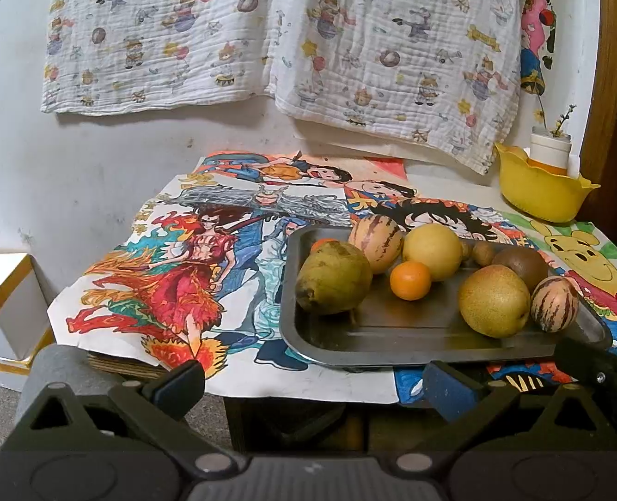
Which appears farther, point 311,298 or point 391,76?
point 391,76

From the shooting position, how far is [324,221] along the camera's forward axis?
1.333ft

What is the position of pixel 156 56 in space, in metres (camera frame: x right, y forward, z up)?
(-0.284, 0.523, 0.370)

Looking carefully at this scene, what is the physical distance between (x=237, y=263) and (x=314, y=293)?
4.74 inches

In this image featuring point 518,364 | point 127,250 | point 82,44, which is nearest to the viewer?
point 518,364

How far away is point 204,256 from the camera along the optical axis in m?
0.326

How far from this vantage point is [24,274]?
70.8cm

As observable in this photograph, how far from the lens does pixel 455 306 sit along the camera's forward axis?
0.912ft

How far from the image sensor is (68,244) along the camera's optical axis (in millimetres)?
720

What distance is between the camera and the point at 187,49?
52.1 centimetres

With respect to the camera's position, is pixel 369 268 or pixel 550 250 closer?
pixel 369 268

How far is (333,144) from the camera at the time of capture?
2.011 ft

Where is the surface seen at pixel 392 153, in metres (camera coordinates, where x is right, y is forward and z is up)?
(0.157, 0.621, 0.187)

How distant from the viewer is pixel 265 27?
0.506 meters

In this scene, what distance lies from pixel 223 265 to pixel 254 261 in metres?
0.030

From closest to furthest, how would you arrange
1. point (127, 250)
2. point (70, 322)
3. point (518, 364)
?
point (70, 322) → point (518, 364) → point (127, 250)

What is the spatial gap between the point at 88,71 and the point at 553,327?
2.730ft

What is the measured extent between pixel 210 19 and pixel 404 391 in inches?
24.84

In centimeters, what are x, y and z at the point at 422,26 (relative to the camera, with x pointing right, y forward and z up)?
(19.8, 49.1, 40.5)

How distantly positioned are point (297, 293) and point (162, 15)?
596 millimetres

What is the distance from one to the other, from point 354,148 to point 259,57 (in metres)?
0.245

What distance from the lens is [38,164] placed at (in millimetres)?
616
